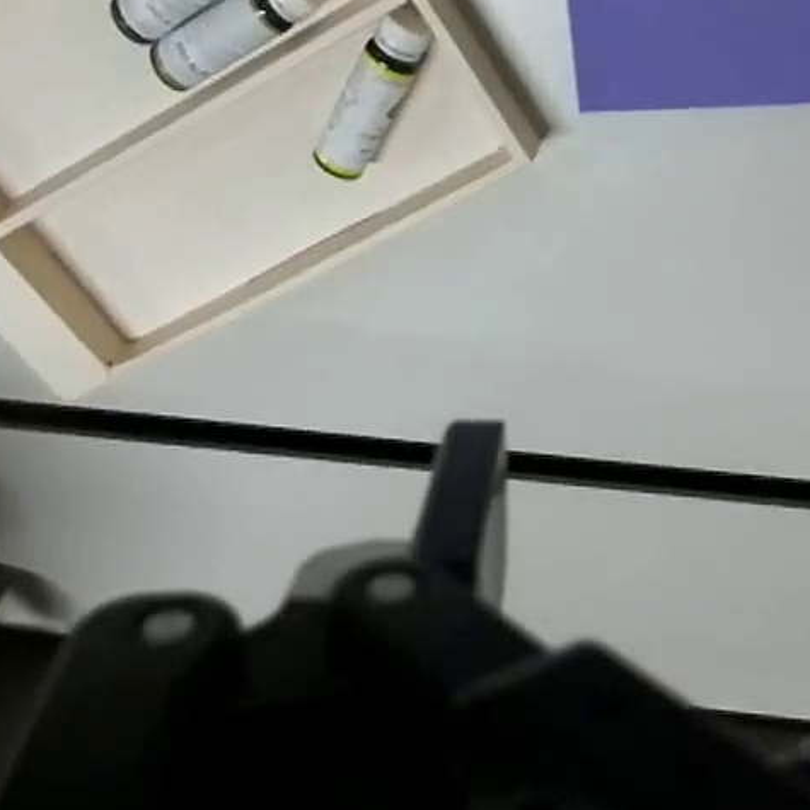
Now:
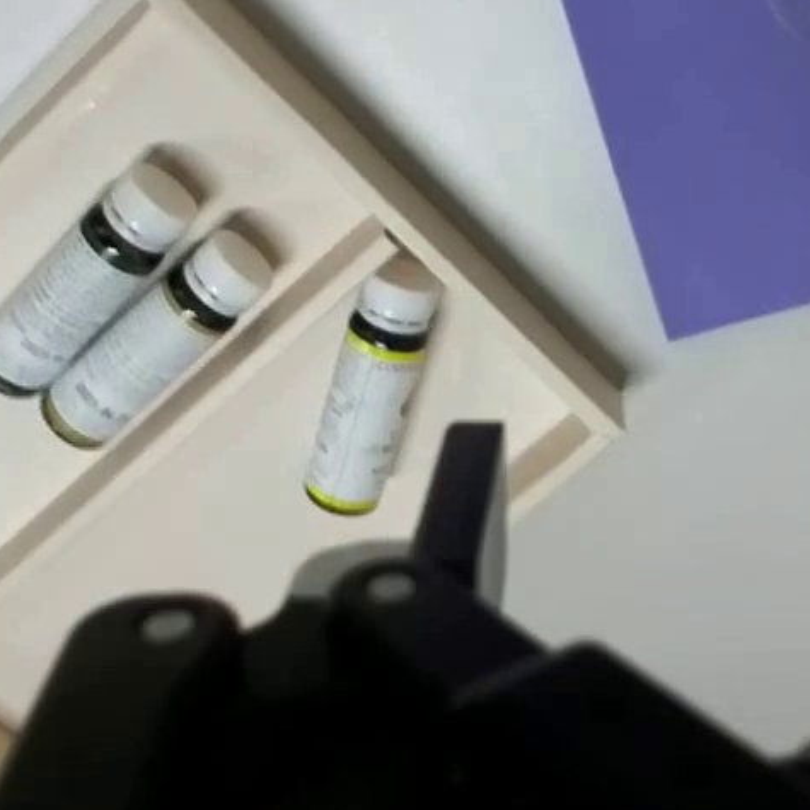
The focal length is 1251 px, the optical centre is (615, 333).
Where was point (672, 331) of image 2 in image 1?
[583, 106]
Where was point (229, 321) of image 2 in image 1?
[287, 24]
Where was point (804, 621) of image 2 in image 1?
[635, 337]
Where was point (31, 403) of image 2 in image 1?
[145, 48]
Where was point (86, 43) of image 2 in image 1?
out of view
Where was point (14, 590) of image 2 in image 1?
[104, 178]
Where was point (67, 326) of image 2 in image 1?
[179, 2]
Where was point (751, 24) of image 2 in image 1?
out of view
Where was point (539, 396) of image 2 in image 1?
[484, 129]
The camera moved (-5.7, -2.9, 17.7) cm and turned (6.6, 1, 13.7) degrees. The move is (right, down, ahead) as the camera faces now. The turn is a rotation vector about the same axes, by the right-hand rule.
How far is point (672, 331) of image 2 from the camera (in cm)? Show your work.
Match in image 1: (583, 106)
Lens distortion: small
Corrected for the turn = (583, 106) rotated by (-6.6, -1, -13.7) degrees = (527, 267)
Parallax in x = 527 − 672 = -145 px
Pixels from centre = 527 − 615 = -88 px
Depth = (focal length × move right − pixels from centre × move ahead) ÷ parallax = (1251 × (-5.7) − (-88) × 17.7) ÷ (-145) = (-7130.7 − (-1557.6)) ÷ (-145) = -5573.1 ÷ (-145) = 38.4 cm
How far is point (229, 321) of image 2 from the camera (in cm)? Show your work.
Match in image 1: (287, 24)
Lens distortion: small
Corrected for the turn = (287, 24) rotated by (-6.6, -1, -13.7) degrees = (224, 258)
Parallax in y = 258 − 321 = -63 px
Pixels from centre = 258 − 333 = -75 px
Depth = (focal length × move down − pixels from centre × move ahead) ÷ parallax = (1251 × (-2.9) − (-75) × 17.7) ÷ (-63) = (-3627.9 − (-1327.5)) ÷ (-63) = -2300.4 ÷ (-63) = 36.5 cm
